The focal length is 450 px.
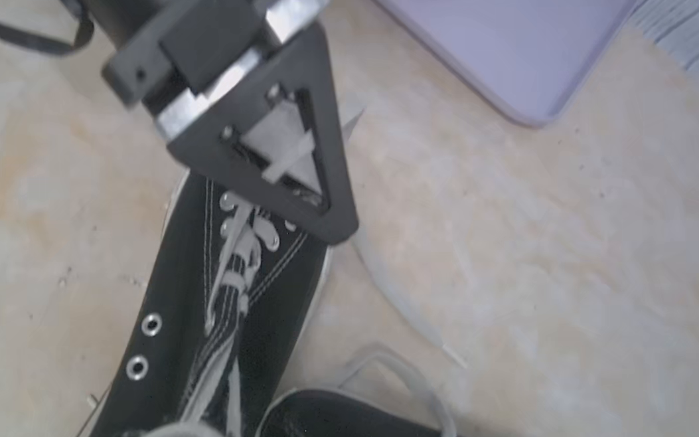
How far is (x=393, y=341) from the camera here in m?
0.260

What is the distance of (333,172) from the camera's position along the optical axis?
0.177 metres

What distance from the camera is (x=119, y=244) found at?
20.9 centimetres

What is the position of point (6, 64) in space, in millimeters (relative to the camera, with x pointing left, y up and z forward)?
(195, 84, 215)

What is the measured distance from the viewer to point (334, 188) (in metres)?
0.180

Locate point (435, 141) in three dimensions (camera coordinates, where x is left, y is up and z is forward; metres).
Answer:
(-0.054, 0.049, 0.333)

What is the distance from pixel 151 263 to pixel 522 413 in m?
0.216

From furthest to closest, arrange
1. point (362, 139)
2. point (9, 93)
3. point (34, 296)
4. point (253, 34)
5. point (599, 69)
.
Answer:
1. point (599, 69)
2. point (362, 139)
3. point (9, 93)
4. point (34, 296)
5. point (253, 34)

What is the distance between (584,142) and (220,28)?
34.4cm

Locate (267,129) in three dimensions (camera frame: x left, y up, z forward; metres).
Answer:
(0.031, 0.031, 0.164)

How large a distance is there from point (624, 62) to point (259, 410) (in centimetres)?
43.3

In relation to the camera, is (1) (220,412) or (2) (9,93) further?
(2) (9,93)

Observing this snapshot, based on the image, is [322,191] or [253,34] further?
[322,191]

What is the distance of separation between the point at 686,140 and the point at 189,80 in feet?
1.481

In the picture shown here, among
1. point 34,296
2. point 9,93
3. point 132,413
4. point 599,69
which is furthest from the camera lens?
point 599,69

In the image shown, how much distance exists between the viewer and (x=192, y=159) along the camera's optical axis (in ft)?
0.479

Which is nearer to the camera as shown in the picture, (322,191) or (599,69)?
(322,191)

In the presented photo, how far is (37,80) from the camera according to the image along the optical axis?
220mm

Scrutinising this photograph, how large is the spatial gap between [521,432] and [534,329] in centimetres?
5.8

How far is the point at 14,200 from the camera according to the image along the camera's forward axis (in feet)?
0.630

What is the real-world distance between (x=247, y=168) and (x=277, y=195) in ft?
0.056

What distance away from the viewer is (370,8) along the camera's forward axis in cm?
36.1

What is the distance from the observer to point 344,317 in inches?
9.93
